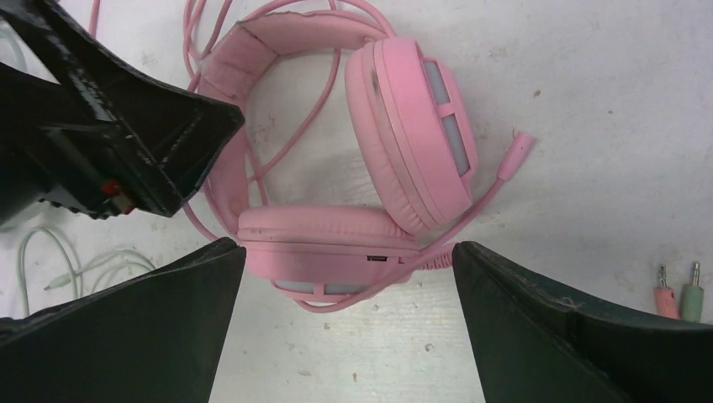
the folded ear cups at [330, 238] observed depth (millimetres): 183
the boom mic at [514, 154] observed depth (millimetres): 234
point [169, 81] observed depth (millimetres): 320
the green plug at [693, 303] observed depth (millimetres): 202
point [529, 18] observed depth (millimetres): 229
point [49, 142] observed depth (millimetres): 155
